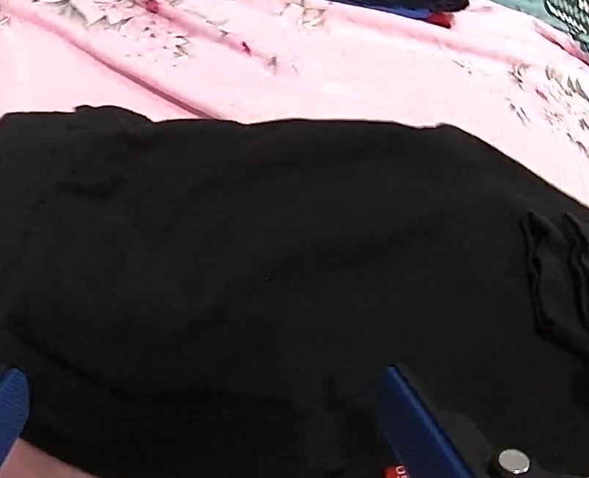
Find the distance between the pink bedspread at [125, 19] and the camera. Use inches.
Its depth is about 12.5 inches.
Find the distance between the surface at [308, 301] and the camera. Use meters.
That's 0.181 meters.
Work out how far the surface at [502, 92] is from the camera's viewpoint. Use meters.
I'd estimate 0.445 meters.
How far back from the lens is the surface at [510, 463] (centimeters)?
Close to 7.3 centimeters.
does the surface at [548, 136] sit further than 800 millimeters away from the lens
No.
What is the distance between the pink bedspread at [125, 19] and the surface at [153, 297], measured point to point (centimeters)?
Looks like 27.1 centimeters.
